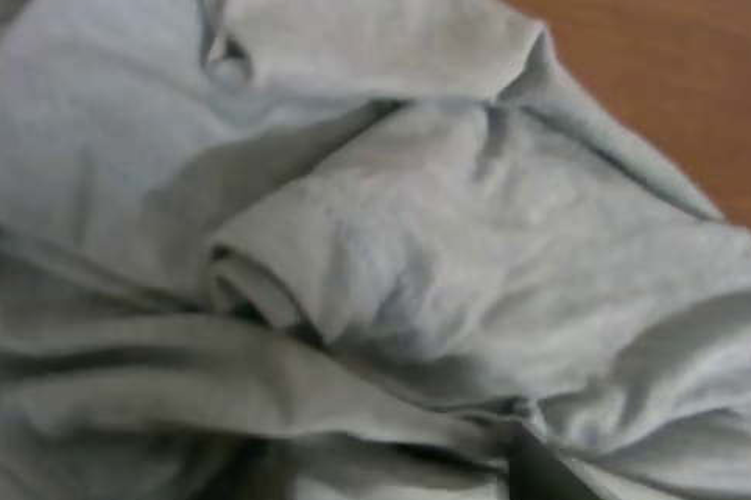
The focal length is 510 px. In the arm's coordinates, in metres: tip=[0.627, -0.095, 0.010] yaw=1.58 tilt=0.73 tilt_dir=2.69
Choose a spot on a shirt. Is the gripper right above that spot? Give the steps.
Shirt: pixel (524, 254)
Going straight down, the gripper lands at: (379, 441)
Error right in the image ~ 0.039 m
Error up in the image ~ 0.044 m
Image right, in the arm's axes = (cos(yaw), sin(yaw)) = (cos(1.58), sin(1.58)) = (-0.009, 1.000)
Image up, in the arm's axes = (-sin(yaw), cos(yaw)) = (-1.000, -0.009)
Move = error right * image right + error up * image up = 0.039 * (-0.009, 1.000) + 0.044 * (-1.000, -0.009) = (-0.044, 0.039) m
Target = tip + move = (0.627, -0.095) + (-0.044, 0.039) = (0.583, -0.056) m
Distance to move = sqrt((-0.044)**2 + 0.039**2) = 0.059 m
Lined up (within 0.02 m)? 0.059 >= 0.02, so no
